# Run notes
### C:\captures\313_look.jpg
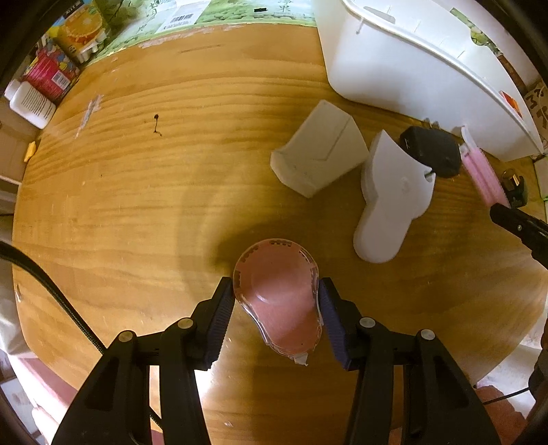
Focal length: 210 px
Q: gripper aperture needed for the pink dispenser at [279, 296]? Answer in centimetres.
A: The breadth of the pink dispenser at [279, 296] is about 4.0 cm.
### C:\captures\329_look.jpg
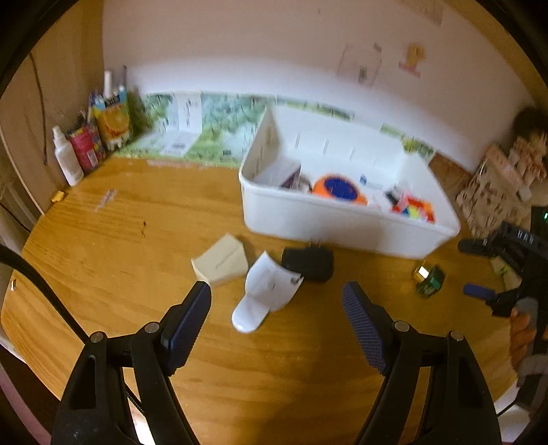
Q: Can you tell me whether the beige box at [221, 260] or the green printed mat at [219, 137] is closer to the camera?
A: The nearer to the camera, of the beige box at [221, 260] and the green printed mat at [219, 137], is the beige box.
